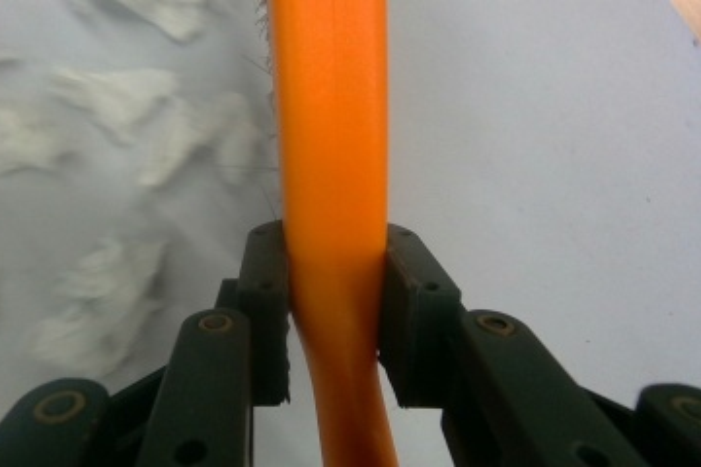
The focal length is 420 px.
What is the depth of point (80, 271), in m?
0.162
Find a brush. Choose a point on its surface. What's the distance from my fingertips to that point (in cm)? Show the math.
Where the fingertips would meet: at (324, 257), depth ≈ 11.2 cm
Brush: at (337, 146), depth ≈ 8.4 cm
Ahead = object depth - fingertip depth = 8.4 - 11.2 = -2.8 cm
Right of the fingertips ≈ 0.0 cm
Down from the fingertips ≈ -2.4 cm
Distance = √(ahead² + right² + down²) = √((-2.8)² + 0.0² + (-2.4)²) = 3.7 cm
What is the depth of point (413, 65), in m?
0.181
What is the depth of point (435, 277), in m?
0.080
